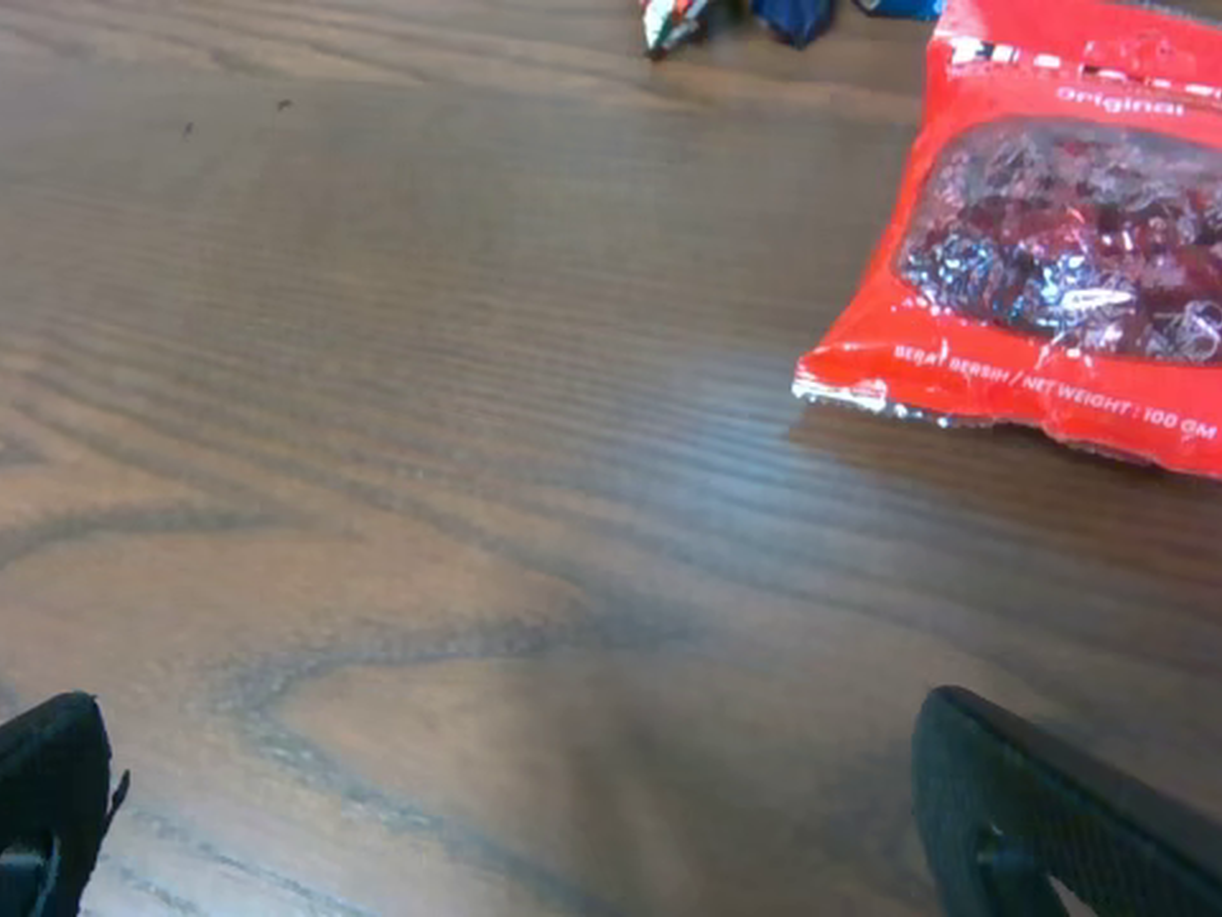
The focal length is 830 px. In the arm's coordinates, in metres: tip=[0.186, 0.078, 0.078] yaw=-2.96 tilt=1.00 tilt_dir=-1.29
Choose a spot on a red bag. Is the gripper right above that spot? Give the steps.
Red bag: pixel (1083, 304)
Where the gripper would land: (563, 854)
Offset right in the picture ≈ 0.122 m
Offset up in the picture ≈ 0.104 m
Picture right, in the arm's axes = (cos(yaw), sin(yaw)) = (cos(-2.96), sin(-2.96)) = (-0.984, -0.181)
Picture up, in the arm's axes = (-sin(yaw), cos(yaw)) = (0.181, -0.984)
Move = offset right · picture right + offset up · picture up = 0.122 · (-0.984, -0.181) + 0.104 · (0.181, -0.984) = (-0.101, -0.124) m
New position = tip + move = (0.186, 0.078) + (-0.101, -0.124) = (0.085, -0.046) m
Distance to move = √((-0.101)² + (-0.124)²) = 0.160 m
Lined up (within 0.02 m)? 0.160 ≥ 0.02, so no
